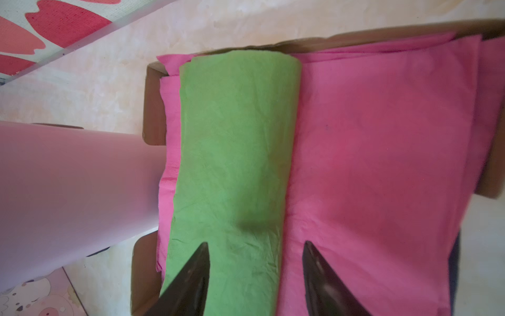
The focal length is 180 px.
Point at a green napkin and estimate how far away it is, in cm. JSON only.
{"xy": [239, 87], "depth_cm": 10.5}
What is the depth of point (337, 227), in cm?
10.3
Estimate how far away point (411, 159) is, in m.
0.091
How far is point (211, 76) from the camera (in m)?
0.113
